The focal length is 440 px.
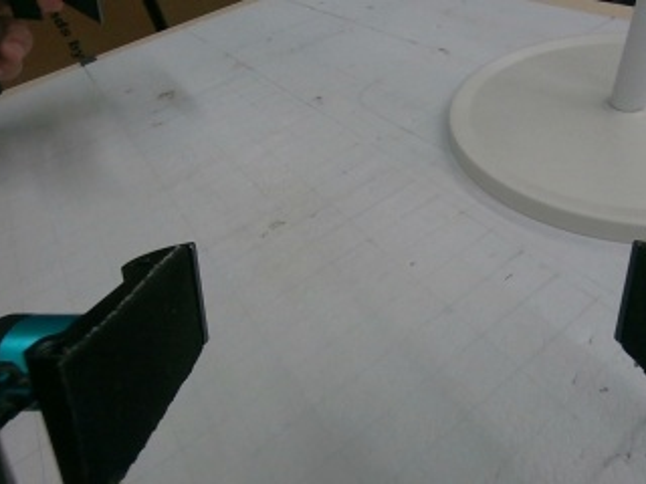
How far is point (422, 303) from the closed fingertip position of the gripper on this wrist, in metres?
0.085

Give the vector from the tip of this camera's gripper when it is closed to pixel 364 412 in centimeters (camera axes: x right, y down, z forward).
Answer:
(-0.4, 5.7, 5.1)

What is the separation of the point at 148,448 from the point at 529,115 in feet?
0.841

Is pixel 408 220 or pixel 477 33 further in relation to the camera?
pixel 477 33

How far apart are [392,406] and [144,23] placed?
203.4 cm

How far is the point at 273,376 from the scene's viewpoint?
182 mm

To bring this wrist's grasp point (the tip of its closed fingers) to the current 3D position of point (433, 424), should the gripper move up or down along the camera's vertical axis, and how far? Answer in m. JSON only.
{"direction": "down", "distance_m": 0.059}

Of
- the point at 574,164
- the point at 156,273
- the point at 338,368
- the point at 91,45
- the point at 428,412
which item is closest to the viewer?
the point at 156,273

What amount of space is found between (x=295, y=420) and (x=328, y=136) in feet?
0.653

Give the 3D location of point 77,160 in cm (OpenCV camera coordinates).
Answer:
(-19.1, -6.4, 36.1)

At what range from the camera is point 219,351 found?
0.197 m

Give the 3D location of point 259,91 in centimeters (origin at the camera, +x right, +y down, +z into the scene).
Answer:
(-5.3, -12.9, 38.2)

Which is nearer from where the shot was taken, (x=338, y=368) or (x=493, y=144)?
(x=338, y=368)

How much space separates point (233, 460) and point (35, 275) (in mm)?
178

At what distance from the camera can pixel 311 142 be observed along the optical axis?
30.5cm

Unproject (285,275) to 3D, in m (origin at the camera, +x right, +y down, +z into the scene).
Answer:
(-0.018, 0.017, 0.221)

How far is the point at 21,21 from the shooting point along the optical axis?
38.8cm

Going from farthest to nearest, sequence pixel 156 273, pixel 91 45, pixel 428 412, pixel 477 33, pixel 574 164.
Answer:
pixel 91 45, pixel 477 33, pixel 574 164, pixel 428 412, pixel 156 273

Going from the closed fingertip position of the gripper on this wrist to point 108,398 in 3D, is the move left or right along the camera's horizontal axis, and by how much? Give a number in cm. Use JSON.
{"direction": "left", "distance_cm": 5.0}

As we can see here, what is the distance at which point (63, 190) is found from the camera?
330 mm

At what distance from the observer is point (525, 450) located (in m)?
0.139

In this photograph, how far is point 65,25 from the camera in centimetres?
168.5

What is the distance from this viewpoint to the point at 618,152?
21.0 cm

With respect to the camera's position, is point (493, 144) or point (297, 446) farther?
point (493, 144)

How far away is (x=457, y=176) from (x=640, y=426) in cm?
15.1

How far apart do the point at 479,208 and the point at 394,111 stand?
120mm

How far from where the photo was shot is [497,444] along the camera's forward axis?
0.143 metres
